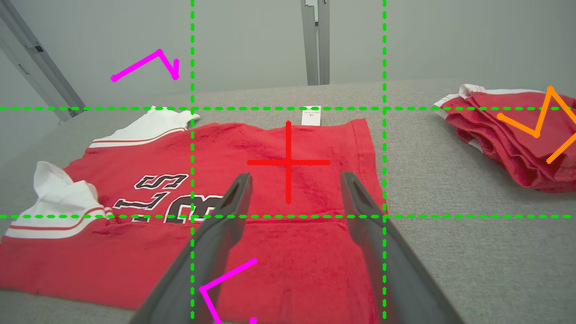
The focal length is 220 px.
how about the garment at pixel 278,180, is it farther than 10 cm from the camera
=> yep
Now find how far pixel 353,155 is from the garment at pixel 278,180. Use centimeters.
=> 8.4 cm
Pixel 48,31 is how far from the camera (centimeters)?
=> 73.2 cm
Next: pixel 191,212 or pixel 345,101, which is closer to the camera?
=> pixel 191,212
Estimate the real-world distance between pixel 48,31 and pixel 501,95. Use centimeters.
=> 125.8 cm
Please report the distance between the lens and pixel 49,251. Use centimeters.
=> 21.7 cm
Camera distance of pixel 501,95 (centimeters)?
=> 25.0 cm
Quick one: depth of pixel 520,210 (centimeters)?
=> 19.0 cm
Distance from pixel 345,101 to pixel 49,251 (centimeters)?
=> 42.0 cm
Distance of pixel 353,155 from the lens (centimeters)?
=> 23.5 cm
